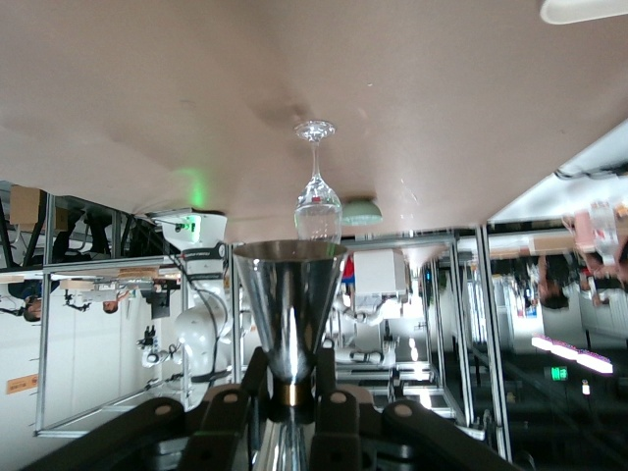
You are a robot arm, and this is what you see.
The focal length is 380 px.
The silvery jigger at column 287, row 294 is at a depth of 13.0 centimeters.
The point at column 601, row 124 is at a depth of 66.9 centimeters.
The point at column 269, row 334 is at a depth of 13.7 centimeters.
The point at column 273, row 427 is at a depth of 13.7 centimeters.
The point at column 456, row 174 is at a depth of 92.9 centimeters.
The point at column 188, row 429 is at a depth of 11.1 centimeters.
